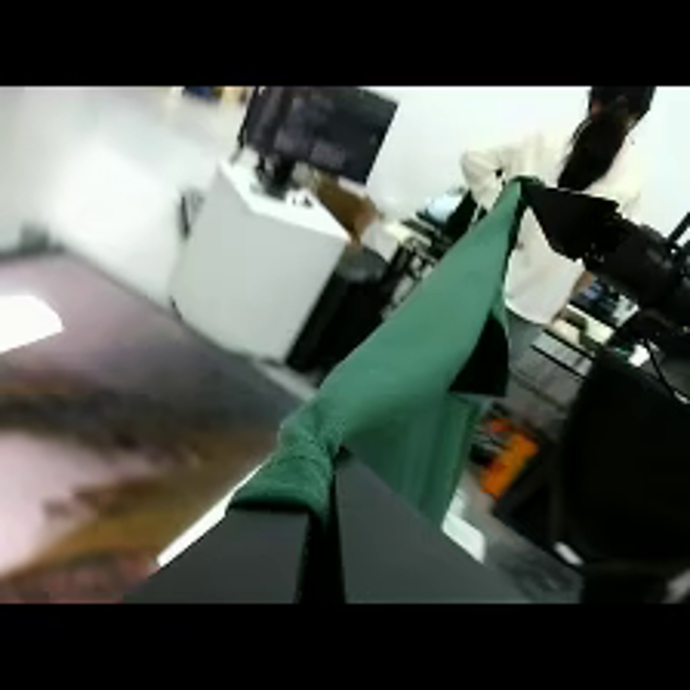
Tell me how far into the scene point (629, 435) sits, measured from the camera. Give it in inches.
68.4 inches
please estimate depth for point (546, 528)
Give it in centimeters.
193.3 centimeters
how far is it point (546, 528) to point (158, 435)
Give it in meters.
1.261 meters
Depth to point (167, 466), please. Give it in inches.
38.8 inches
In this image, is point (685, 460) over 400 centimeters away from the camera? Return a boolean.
False
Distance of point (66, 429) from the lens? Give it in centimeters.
95.2 centimeters
